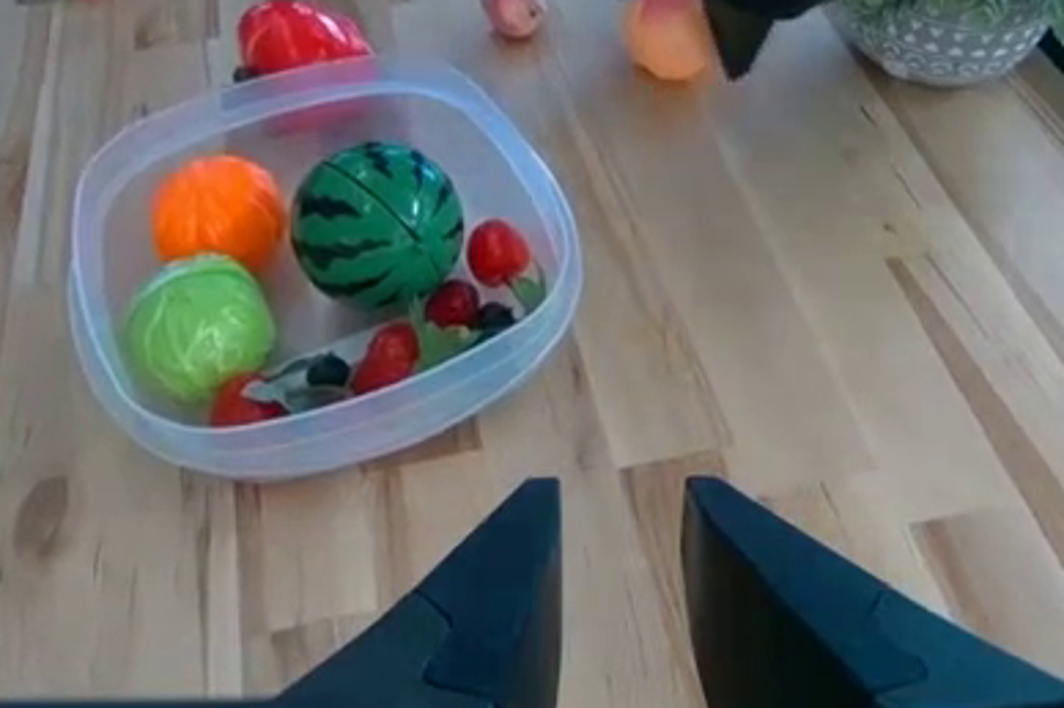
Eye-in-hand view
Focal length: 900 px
Query: Depth of the tupperware at <264, 327> from the viewer?
Result: 0.31m
Query: distance from camera to the green cabbage at <193, 325>?
Result: 0.29m
Query: Would a ruler show the watermelon at <374, 215> as wider than 0.03m? (yes/no)
Result: yes
